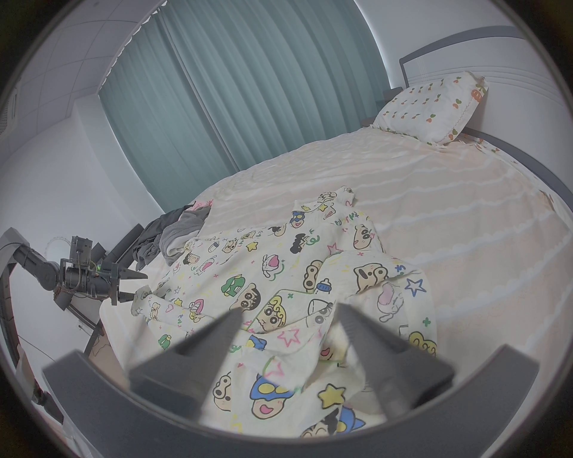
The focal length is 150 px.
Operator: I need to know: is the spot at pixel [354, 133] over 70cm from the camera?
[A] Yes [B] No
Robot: [A] Yes
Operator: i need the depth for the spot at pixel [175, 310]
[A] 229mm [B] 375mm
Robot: [A] 229mm
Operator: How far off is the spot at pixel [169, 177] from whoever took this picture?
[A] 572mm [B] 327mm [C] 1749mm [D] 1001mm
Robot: [C] 1749mm
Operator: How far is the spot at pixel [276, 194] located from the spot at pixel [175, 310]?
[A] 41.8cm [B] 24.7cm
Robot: [A] 41.8cm
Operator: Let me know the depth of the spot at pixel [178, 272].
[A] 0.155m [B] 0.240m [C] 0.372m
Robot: [C] 0.372m
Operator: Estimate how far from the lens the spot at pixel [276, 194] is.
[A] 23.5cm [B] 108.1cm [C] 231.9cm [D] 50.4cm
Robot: [D] 50.4cm
